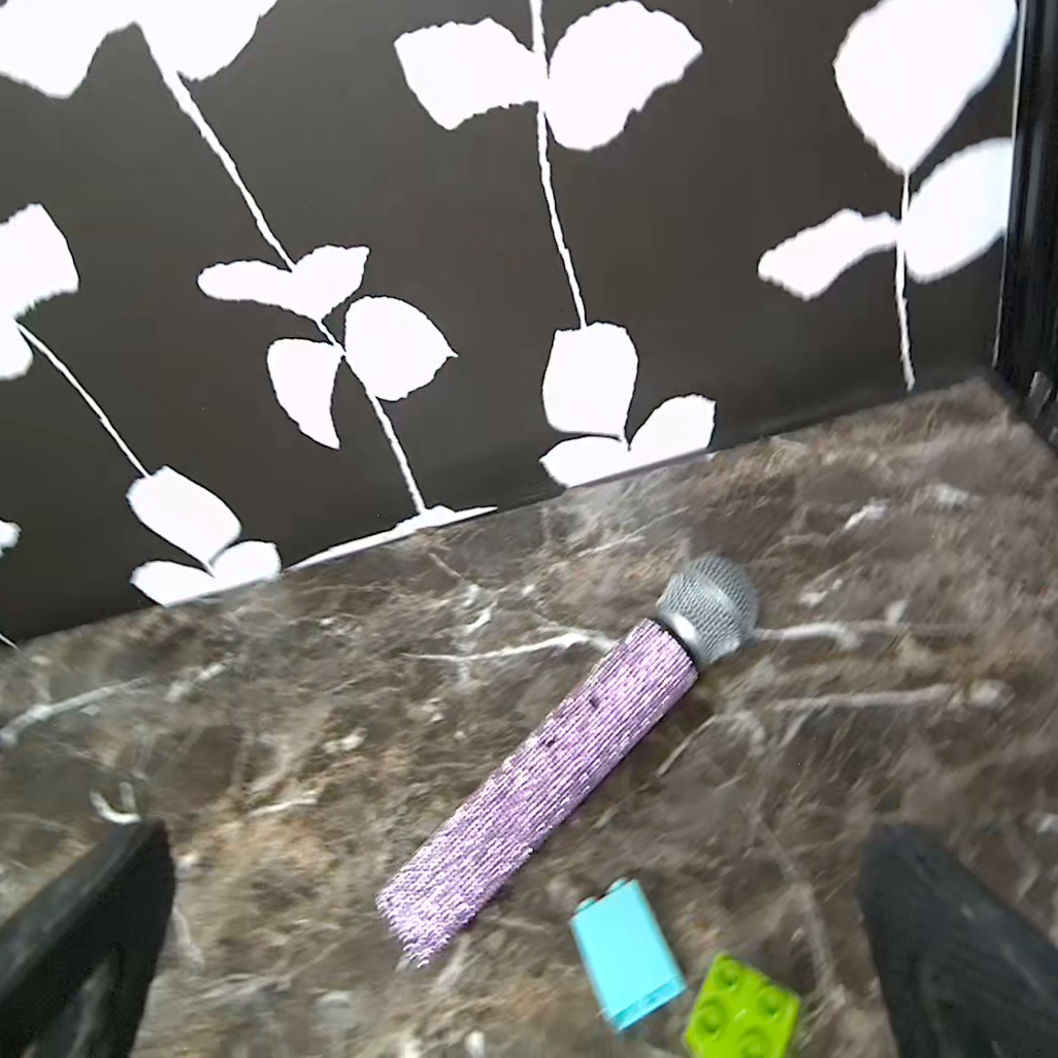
[INFO] estimated width of the microphone: 39 mm.
[INFO] distance camera to the microphone: 334 mm.
[INFO] the microphone size along longest axis: 234 mm.
